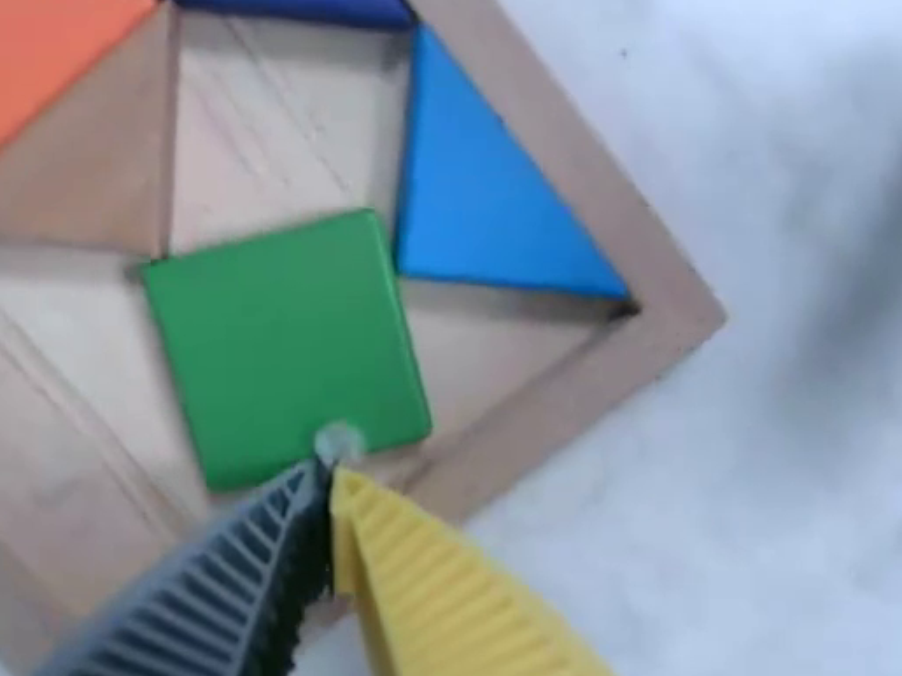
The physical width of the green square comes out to 3.7 cm.
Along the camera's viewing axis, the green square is 12.1 cm out.
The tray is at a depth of 11.4 cm.
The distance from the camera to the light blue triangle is 11.2 cm.
